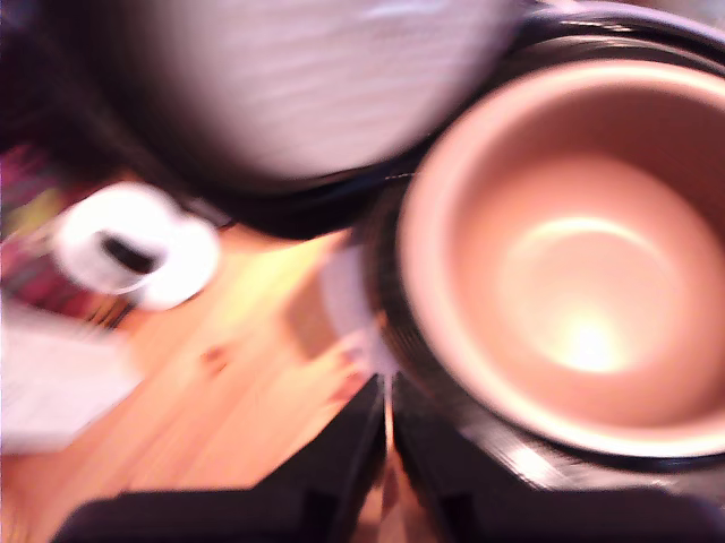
how much farther is the spot at pixel (359, 455) compared to the spot at pixel (182, 525)
Round it. Approximately 0.04 metres.
At what distance from the camera does the spot at pixel (332, 496) appear? Round it. Approximately 0.07 metres.
Let me know the depth of the spot at pixel (333, 525). Round it. Approximately 0.07 metres.
Camera-to-spot at pixel (449, 447) range? Round it. Approximately 0.09 metres.
